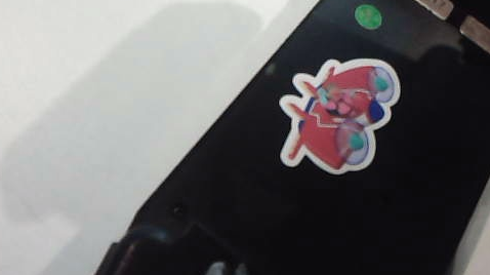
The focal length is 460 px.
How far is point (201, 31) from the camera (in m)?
0.17
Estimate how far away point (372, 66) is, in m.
0.15
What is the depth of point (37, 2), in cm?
15.8
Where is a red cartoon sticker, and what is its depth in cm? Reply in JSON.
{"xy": [338, 115], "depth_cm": 14.1}
